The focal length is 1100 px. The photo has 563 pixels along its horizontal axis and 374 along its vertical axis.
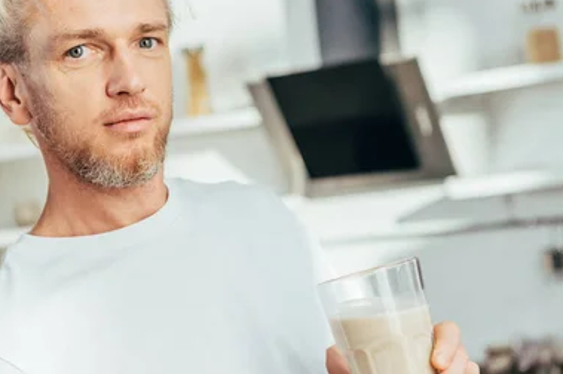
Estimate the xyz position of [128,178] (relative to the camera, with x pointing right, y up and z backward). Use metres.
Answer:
(-0.18, 0.01, -1.27)

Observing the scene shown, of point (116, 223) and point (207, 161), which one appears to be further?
point (207, 161)

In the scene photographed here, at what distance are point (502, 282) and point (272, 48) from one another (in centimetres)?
115

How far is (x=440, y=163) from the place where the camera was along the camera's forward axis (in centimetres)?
362

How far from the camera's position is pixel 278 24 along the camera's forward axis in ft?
12.9

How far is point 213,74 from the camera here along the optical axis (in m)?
4.03

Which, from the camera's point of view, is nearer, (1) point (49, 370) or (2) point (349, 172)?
(1) point (49, 370)

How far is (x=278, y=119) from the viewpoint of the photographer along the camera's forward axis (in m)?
3.71

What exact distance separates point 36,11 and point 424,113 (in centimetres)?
238

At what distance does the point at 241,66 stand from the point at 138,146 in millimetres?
2767

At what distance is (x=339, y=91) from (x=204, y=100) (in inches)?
22.7

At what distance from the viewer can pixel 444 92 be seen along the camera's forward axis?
347 cm

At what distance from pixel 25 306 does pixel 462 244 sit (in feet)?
8.92

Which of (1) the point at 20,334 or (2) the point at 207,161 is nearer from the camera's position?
(1) the point at 20,334

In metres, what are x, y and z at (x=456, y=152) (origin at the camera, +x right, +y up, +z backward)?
(0.59, 0.12, -3.75)

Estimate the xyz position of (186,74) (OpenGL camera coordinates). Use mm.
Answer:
(-352, 415, -4050)

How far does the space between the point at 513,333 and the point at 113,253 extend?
263cm

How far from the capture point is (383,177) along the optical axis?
370cm

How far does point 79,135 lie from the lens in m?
1.25

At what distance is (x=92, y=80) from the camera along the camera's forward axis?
49.0 inches

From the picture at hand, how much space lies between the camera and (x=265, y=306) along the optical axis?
1.31 meters
